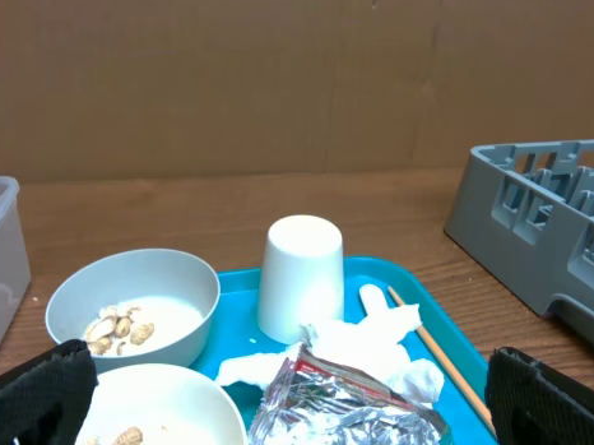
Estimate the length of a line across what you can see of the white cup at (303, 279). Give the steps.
Physical size ≈ 6.4 cm
Edges: (260, 279), (343, 279)
Apparent size = 343 − 260 = 83 px
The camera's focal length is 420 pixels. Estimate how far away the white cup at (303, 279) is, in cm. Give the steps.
Depth = focal length × physical size ÷ apparent size = 420 × 6.4 ÷ 83 = 32.4 cm
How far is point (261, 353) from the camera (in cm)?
30.0
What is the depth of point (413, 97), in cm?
62.3
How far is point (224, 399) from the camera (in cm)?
22.8
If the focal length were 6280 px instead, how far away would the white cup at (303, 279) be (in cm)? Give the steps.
Depth = focal length × physical size ÷ apparent size = 6280 × 6.4 ÷ 83 = 484.2 cm
